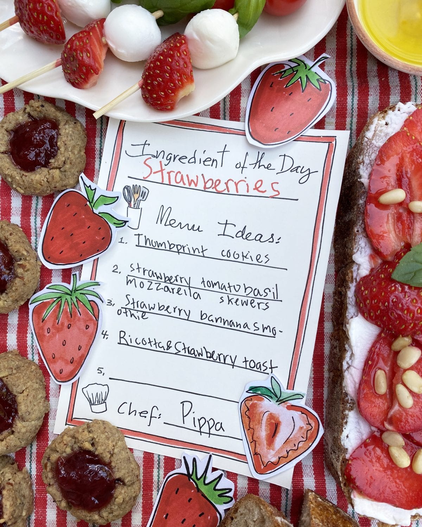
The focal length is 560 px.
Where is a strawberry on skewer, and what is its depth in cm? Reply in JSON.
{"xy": [162, 77], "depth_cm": 25.2}
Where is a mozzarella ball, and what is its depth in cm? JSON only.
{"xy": [212, 38], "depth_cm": 24.7}
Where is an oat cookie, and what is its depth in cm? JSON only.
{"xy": [91, 472], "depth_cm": 26.7}
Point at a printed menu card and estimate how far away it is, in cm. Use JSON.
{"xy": [204, 280], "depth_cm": 28.4}
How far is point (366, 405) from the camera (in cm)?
25.4
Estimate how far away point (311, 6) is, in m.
0.26
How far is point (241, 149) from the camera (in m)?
0.28
